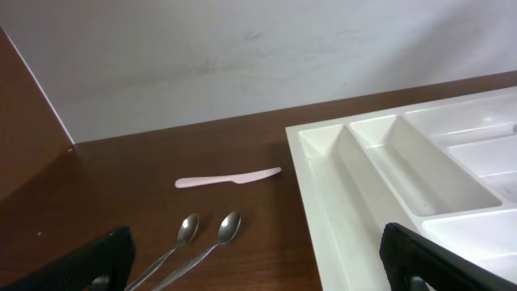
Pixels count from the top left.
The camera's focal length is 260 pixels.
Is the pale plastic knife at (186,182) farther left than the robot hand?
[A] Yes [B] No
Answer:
[A] Yes
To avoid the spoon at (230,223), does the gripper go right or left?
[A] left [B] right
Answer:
[B] right
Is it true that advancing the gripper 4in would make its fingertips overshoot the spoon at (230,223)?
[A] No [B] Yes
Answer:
[A] No
